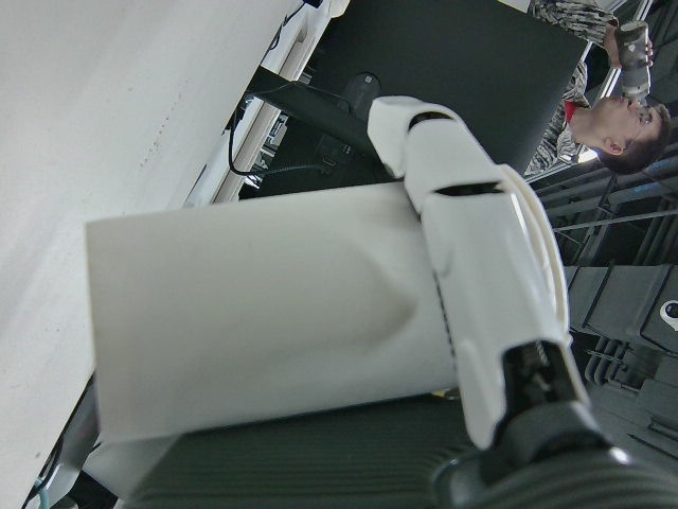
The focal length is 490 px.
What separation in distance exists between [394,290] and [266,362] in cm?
5.2

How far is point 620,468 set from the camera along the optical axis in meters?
0.079

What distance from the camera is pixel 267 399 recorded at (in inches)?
5.25

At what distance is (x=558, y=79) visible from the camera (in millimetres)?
653

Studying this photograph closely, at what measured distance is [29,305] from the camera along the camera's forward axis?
26.3 centimetres

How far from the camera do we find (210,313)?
0.502 feet

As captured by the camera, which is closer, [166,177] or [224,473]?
[224,473]

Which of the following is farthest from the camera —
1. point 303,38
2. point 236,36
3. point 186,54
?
point 303,38

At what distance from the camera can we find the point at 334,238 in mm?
130

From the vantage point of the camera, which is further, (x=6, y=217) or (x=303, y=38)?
(x=303, y=38)

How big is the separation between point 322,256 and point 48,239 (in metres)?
0.187

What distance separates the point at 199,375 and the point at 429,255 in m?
0.081

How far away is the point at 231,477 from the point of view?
0.355 ft

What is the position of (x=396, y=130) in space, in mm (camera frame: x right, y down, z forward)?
(16, -36, 139)

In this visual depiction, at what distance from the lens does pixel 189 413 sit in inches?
5.46

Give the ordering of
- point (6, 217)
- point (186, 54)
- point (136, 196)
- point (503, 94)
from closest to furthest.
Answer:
point (6, 217) < point (186, 54) < point (136, 196) < point (503, 94)

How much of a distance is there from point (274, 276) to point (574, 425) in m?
0.082

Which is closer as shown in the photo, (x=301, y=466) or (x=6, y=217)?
(x=301, y=466)

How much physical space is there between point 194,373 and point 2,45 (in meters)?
0.124

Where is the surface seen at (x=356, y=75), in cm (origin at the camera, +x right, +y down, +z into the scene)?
(2.2, -24.6, 66.3)

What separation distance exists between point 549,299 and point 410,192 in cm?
4.6

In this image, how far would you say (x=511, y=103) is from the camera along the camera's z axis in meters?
0.653

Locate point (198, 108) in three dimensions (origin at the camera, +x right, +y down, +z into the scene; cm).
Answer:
(-10.5, -11.1, 36.3)
